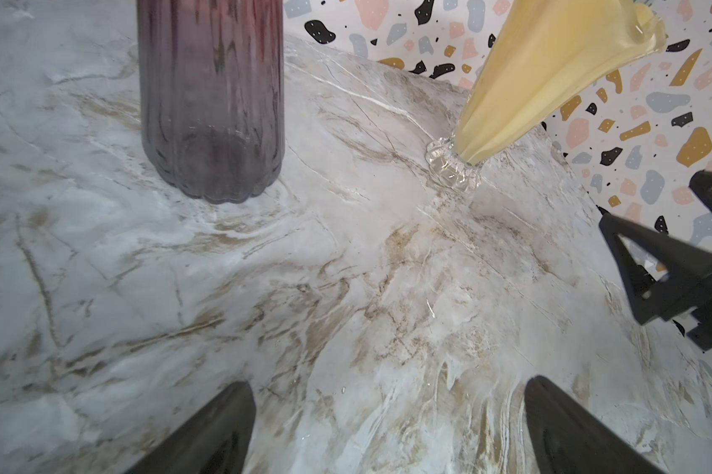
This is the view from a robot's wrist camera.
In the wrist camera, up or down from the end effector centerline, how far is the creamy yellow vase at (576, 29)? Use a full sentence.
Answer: Viewed through the wrist-mounted camera, the creamy yellow vase at (576, 29) is displaced vertically from the gripper's boresight by 4.8 inches up.
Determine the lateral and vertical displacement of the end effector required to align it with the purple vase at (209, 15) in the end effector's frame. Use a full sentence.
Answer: Depth aside, aligning with the purple vase at (209, 15) needs a move of 3.6 inches to the left and 4.6 inches up.
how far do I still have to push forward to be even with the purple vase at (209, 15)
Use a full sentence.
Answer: Counting only the direction the gripper points, the purple vase at (209, 15) is ahead of the jaw tips by 4.6 inches.
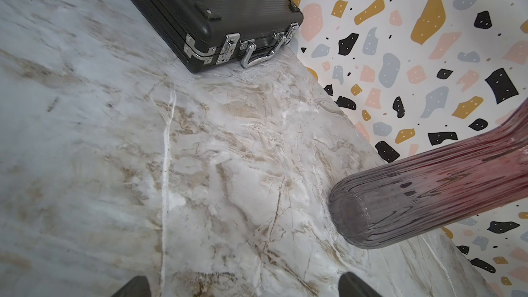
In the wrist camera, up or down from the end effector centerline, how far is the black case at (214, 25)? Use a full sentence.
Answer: Viewed through the wrist-mounted camera, the black case at (214, 25) is displaced vertically from the gripper's boresight by 5.0 inches up.
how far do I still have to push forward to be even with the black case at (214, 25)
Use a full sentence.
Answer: Counting only the direction the gripper points, the black case at (214, 25) is ahead of the jaw tips by 8.7 inches.
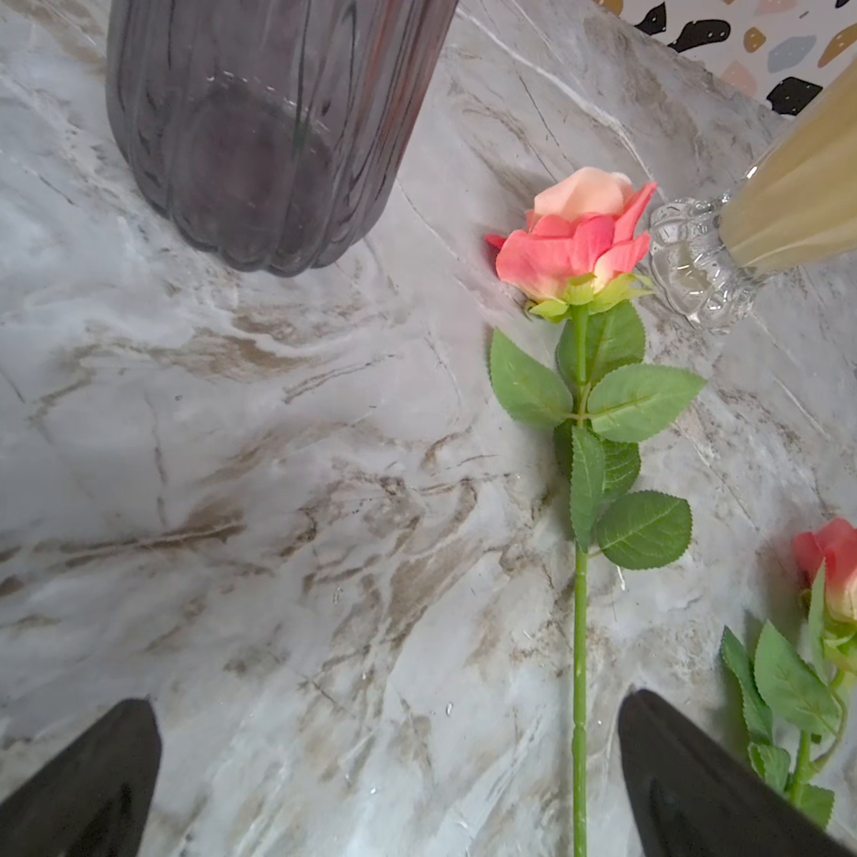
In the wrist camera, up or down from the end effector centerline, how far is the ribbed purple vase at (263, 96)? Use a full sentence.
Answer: Viewed through the wrist-mounted camera, the ribbed purple vase is displaced vertically from the gripper's boresight by 4.2 inches up.
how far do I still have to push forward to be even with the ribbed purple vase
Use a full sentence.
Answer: Counting only the direction the gripper points, the ribbed purple vase is ahead of the jaw tips by 3.7 inches.
